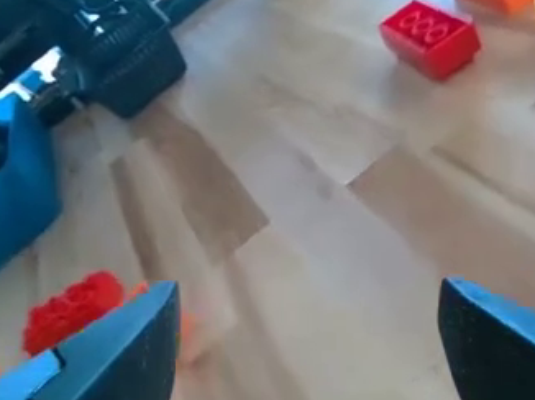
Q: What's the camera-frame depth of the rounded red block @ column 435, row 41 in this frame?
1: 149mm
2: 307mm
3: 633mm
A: 2
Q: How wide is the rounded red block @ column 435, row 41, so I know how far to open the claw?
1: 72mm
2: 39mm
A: 2
